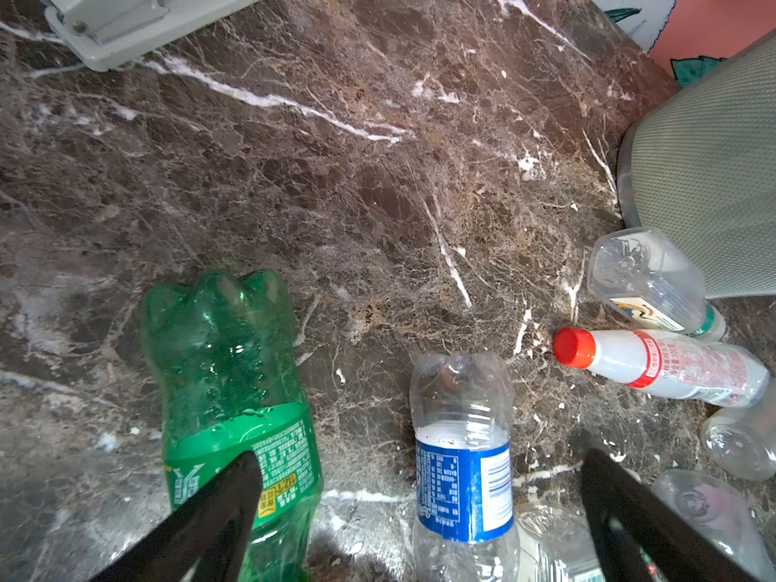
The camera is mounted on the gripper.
(1) Which direction, right or left, would a robot push the red-capped bottle located at 666,368 to get it to the blue-label bottle located at 460,484?
A) right
B) left
Solution: B)
(2) Would a person carrying the stapler over to the red-capped bottle located at 666,368 have to move it toward the right or the left side of the photo?
A) left
B) right
Solution: B)
(3) Which side of the image would the green bottle located at 228,363 move toward on its way to the red-capped bottle located at 666,368, the left or the right?
A) left
B) right
Solution: B)
(4) Is the red-capped bottle located at 666,368 narrow enough to fit in the gripper, which opens to 3 centimetres?
A) Yes
B) No
Solution: B)
